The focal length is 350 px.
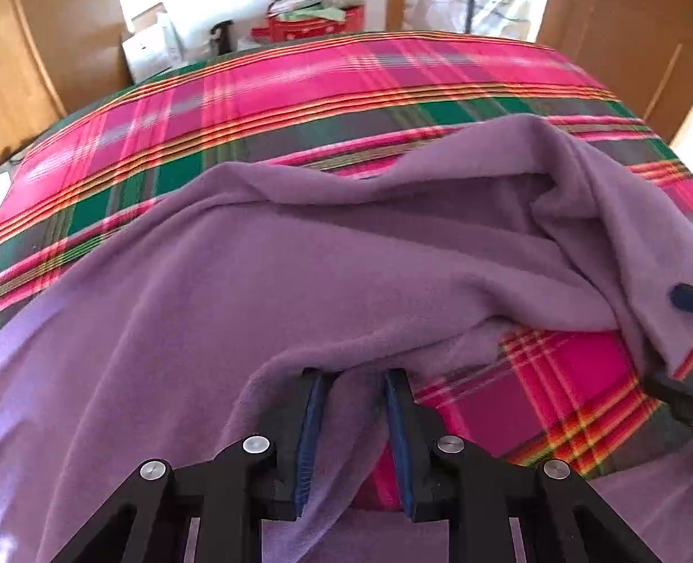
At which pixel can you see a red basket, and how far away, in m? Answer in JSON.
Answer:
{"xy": [304, 24], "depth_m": 0.774}

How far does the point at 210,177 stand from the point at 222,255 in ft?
0.17

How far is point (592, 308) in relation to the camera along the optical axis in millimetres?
136

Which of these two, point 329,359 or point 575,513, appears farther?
point 329,359

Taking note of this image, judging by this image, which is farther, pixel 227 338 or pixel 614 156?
pixel 614 156

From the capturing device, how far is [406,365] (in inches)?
4.98

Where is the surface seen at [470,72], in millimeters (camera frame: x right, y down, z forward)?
(124, -214, 288)

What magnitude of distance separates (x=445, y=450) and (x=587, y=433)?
104 millimetres

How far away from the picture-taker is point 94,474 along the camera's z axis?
0.330ft

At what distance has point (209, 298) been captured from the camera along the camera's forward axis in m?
0.15

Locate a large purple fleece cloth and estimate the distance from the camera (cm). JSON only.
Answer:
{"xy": [259, 263], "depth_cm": 15.4}

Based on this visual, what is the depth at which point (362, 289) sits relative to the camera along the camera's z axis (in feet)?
0.46

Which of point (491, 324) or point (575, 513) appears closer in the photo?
point (575, 513)

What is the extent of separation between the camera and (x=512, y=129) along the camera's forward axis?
0.450 ft

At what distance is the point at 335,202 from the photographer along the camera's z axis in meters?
0.16

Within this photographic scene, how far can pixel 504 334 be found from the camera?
0.462ft

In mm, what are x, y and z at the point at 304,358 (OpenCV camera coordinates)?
(-15, 28, 122)

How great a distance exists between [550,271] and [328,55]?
30.0 centimetres

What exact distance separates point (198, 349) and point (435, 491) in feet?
0.36
